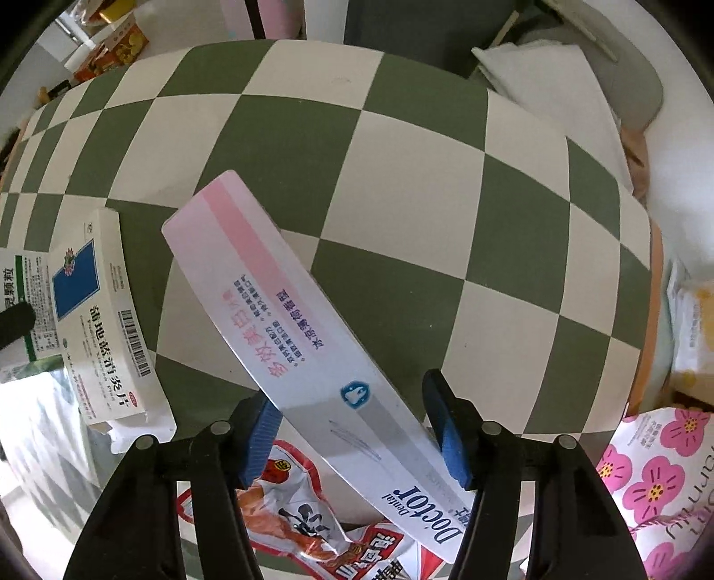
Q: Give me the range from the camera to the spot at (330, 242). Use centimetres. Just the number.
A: 13.7
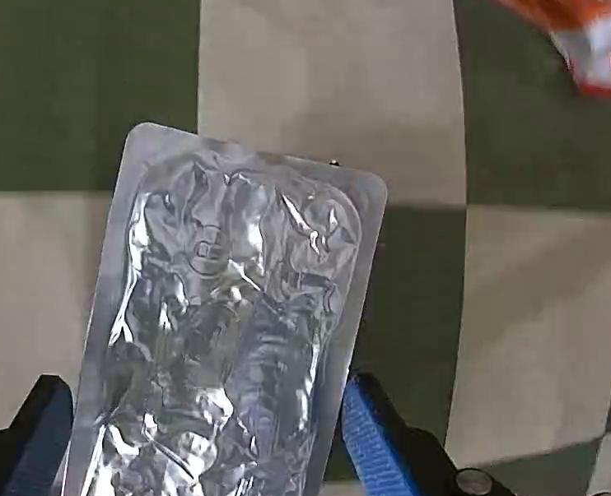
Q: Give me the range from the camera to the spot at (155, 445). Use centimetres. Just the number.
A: 12.3
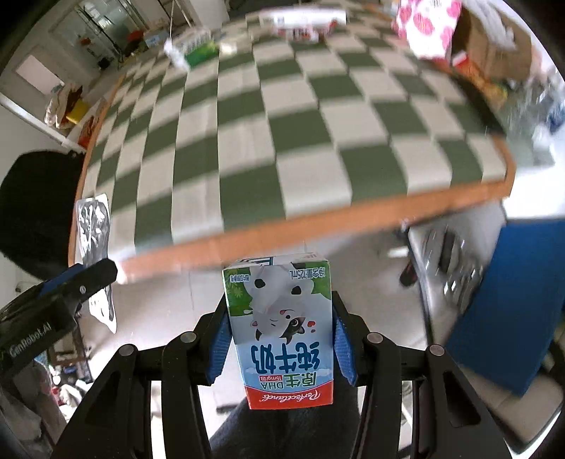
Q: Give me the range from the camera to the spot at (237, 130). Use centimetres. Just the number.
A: 27.4
